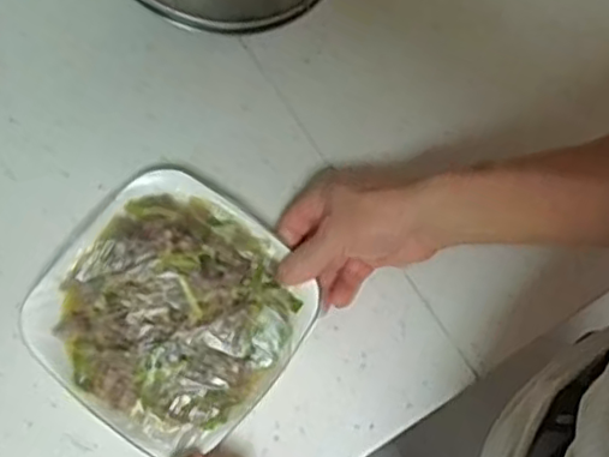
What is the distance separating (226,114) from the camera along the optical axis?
2.128 ft

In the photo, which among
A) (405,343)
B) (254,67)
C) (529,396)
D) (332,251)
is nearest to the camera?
(529,396)

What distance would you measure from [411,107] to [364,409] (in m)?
0.265

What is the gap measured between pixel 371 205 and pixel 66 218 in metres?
0.263

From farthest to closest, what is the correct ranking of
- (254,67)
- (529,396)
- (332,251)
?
(254,67) > (332,251) > (529,396)

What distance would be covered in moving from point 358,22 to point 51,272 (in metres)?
0.345

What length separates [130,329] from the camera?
539 mm

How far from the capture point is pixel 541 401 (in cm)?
45.0

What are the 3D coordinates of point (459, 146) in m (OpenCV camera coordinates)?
(0.134, -0.071, 0.651)

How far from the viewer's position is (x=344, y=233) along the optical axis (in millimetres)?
530

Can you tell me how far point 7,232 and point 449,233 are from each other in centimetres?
36.0

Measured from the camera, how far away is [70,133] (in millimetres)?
641

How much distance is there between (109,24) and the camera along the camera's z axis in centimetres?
67.6

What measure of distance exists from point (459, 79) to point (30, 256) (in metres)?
0.403

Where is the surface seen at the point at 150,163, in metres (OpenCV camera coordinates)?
(-0.130, -0.055, 0.631)

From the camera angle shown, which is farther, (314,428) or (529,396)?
(314,428)

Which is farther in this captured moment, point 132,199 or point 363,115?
point 363,115

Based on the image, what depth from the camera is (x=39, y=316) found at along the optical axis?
0.557m

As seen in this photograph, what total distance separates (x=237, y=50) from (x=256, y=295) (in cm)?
23.0

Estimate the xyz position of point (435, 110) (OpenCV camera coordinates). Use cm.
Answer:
(11.5, -10.4, 66.2)

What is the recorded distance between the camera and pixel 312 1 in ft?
2.187

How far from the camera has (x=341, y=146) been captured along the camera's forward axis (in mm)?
645
